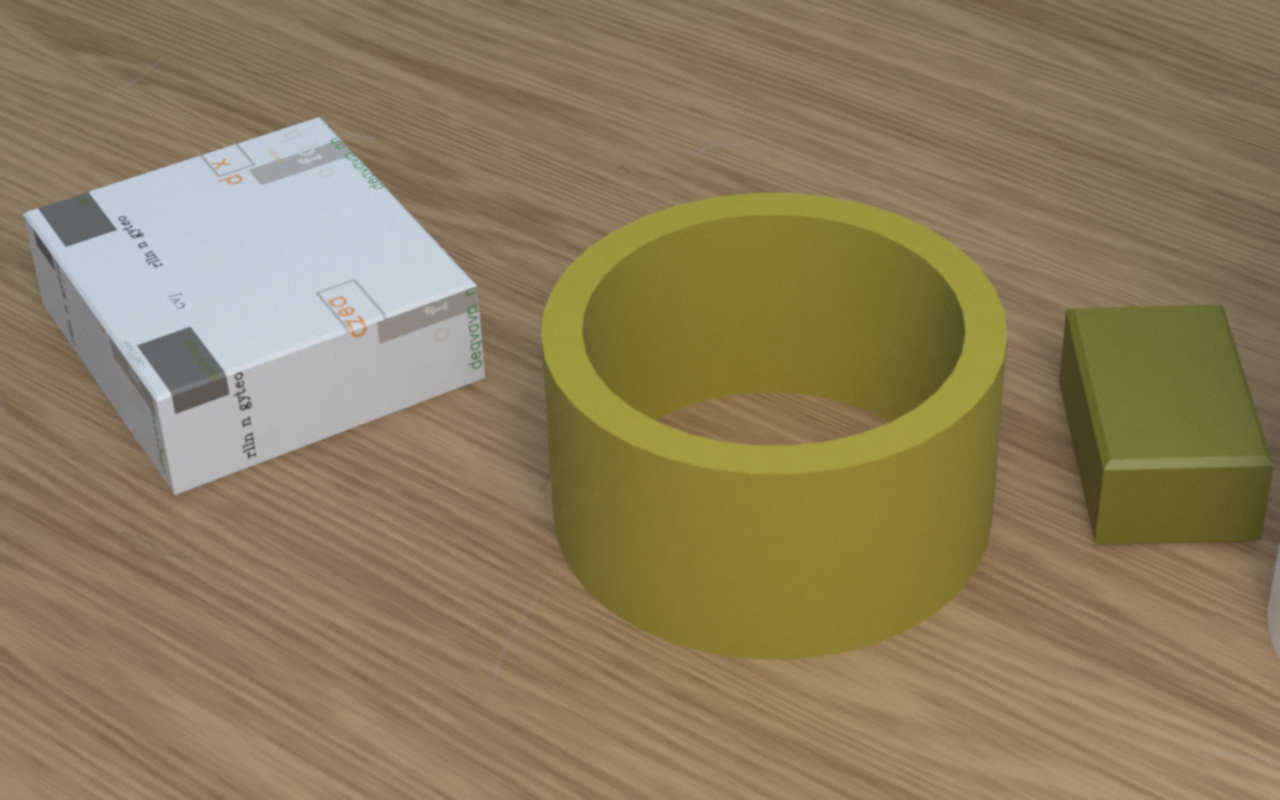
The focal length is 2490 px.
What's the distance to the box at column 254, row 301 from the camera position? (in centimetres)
54.0 centimeters

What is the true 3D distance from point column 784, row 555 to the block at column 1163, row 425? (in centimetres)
8.9 centimeters

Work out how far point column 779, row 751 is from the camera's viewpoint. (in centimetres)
46.9 centimeters

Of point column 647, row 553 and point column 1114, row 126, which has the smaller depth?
Point column 647, row 553

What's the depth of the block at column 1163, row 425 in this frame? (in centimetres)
50.5 centimeters

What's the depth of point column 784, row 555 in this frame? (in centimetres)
47.1 centimeters

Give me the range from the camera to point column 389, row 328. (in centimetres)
53.7 centimeters

